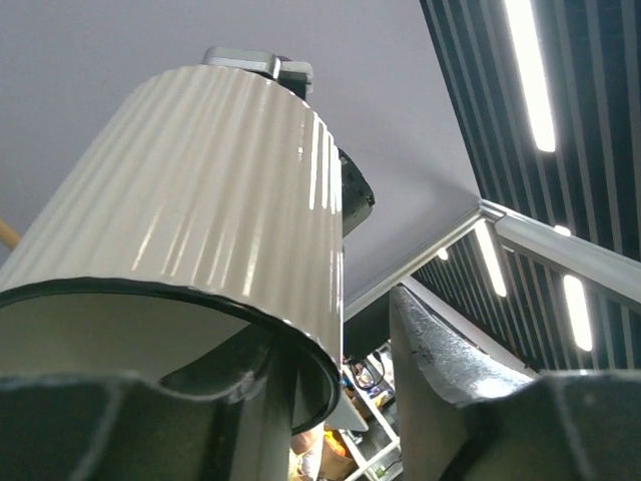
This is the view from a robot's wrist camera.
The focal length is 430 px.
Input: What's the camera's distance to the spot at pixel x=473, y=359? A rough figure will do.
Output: 8 cm
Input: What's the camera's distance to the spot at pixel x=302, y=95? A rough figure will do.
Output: 25 cm
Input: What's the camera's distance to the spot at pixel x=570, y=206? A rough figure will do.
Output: 242 cm
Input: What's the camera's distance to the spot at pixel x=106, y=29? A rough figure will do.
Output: 61 cm
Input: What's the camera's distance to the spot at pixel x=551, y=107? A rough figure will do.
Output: 210 cm
